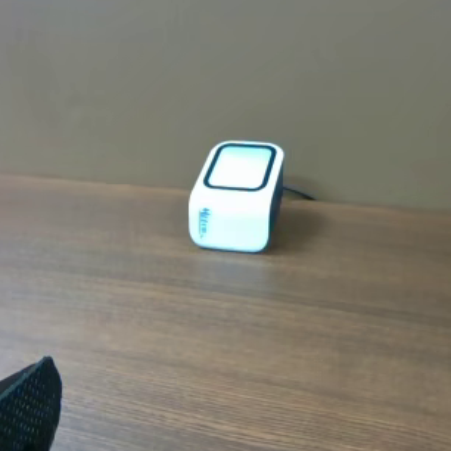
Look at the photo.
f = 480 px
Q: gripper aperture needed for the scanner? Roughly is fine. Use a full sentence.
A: The scanner measures 95 millimeters across.
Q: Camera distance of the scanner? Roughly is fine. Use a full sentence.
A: In this image, the depth of the scanner is roughly 503 millimeters.
